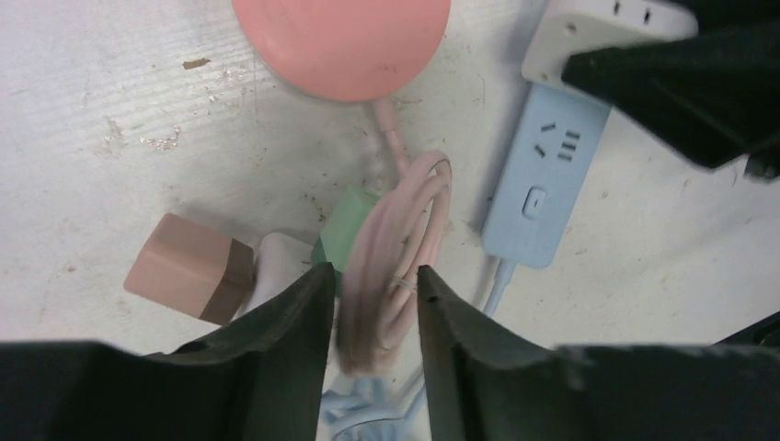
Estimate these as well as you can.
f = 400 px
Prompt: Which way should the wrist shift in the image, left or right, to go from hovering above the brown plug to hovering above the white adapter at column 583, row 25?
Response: right

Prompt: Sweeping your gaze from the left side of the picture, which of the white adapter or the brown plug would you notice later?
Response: the white adapter

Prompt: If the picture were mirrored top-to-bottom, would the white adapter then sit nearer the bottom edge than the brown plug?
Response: yes

